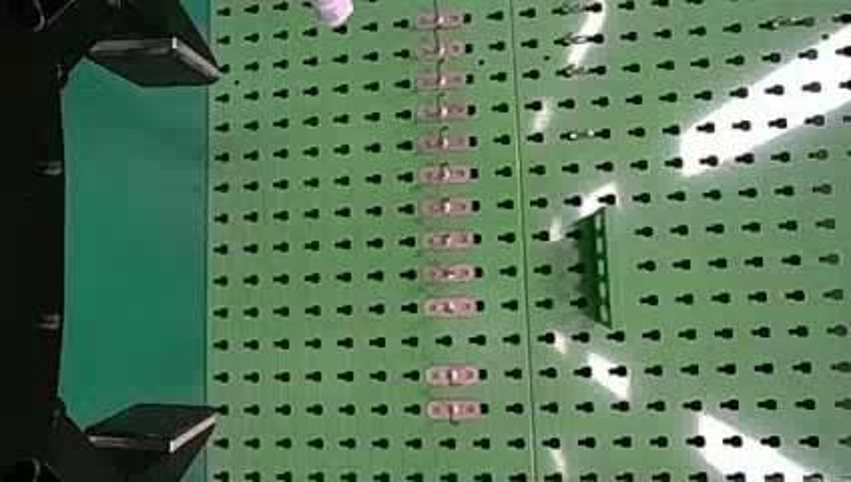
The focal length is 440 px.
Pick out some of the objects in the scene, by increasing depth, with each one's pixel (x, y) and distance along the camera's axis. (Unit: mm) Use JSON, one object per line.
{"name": "green pegboard", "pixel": [633, 268], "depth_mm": 627}
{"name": "pink plastic object", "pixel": [450, 410], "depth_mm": 633}
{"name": "pink plastic object", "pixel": [442, 376], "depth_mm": 637}

